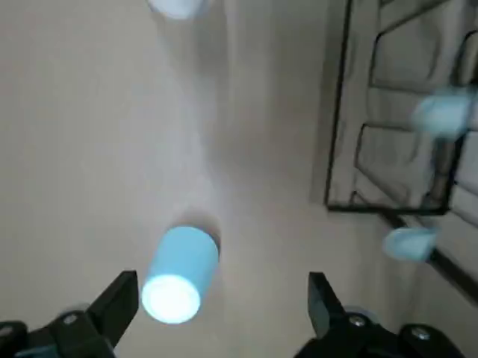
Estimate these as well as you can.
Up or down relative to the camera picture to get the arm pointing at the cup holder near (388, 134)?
For the jaws to point directly at the cup holder near (388, 134), the camera frame direction is up.
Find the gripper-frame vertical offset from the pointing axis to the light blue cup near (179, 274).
For the arm to point straight at the light blue cup near (179, 274), its up/down shift in the gripper's frame is 5.0cm down.
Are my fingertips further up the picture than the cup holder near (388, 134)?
No.
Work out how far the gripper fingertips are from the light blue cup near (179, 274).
The light blue cup near (179, 274) lies roughly 13.1cm from the fingertips.
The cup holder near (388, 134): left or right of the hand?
Aligning the TCP with the cup holder near (388, 134) requires a shift to the right.
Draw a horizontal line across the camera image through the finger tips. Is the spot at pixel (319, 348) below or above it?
In the camera image, the spot at pixel (319, 348) is below the finger tips.
